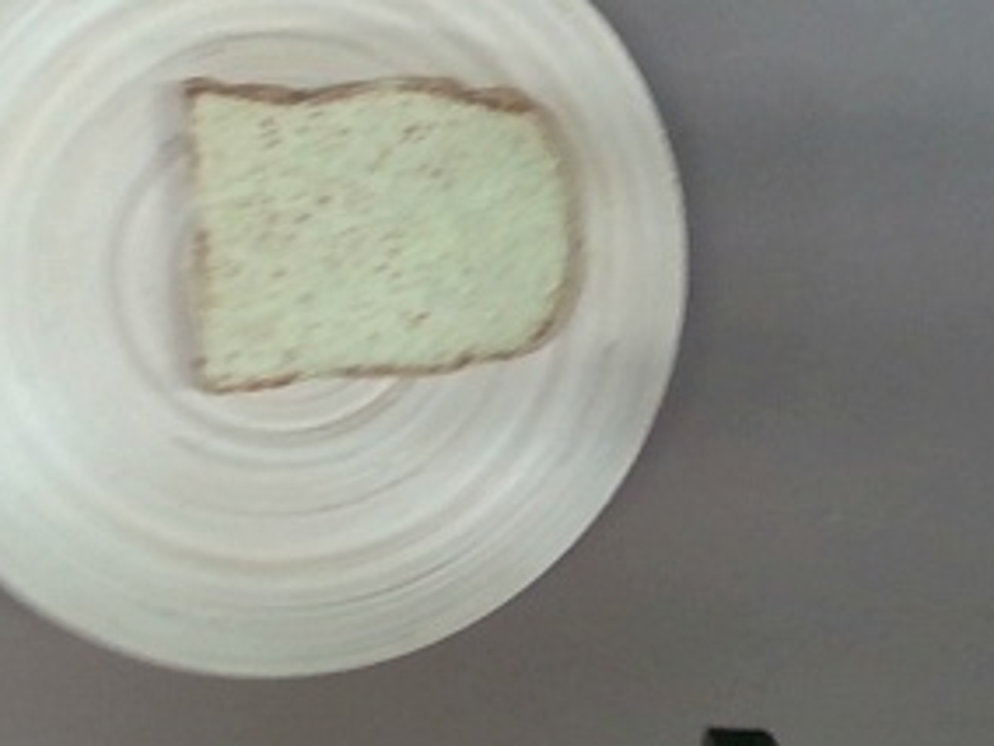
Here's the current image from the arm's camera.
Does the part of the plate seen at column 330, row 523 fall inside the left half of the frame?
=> Yes.
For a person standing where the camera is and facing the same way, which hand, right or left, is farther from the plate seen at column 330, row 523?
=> Right.
